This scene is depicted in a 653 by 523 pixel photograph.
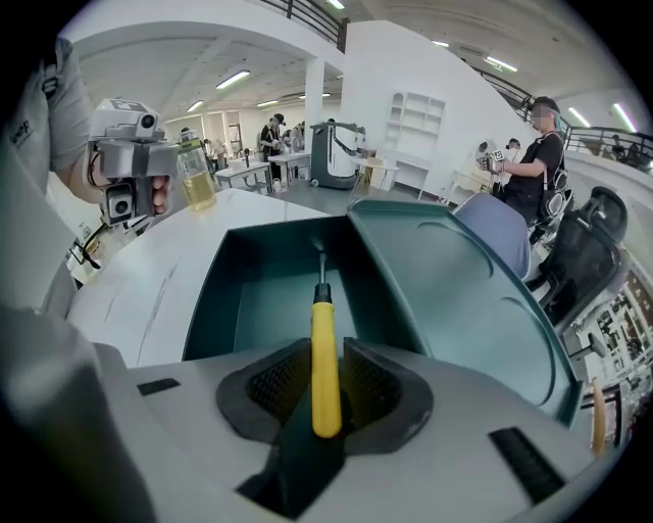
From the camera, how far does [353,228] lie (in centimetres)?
13.3

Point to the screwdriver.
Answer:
(324,384)

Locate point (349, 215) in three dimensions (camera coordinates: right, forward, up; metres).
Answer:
(0.020, 0.138, 0.043)

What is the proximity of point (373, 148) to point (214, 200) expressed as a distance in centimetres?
341.2

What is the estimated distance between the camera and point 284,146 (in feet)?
7.58

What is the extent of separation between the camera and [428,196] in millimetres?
2676

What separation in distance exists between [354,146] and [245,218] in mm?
2548

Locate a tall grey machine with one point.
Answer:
(332, 153)

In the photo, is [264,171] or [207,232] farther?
[264,171]

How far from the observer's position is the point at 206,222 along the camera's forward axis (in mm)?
259

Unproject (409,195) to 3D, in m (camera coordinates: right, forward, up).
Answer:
(1.595, 2.646, 1.287)

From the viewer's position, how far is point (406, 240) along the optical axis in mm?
117

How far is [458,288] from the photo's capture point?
0.09 meters

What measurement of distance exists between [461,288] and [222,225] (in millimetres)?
345

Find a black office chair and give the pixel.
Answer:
(597, 251)

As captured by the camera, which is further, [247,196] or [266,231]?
[247,196]

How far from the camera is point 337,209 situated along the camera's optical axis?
1979 millimetres

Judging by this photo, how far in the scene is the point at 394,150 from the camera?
2.33 metres

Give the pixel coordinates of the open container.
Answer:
(236, 297)

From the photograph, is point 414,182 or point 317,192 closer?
point 317,192

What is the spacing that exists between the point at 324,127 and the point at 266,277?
2584 mm
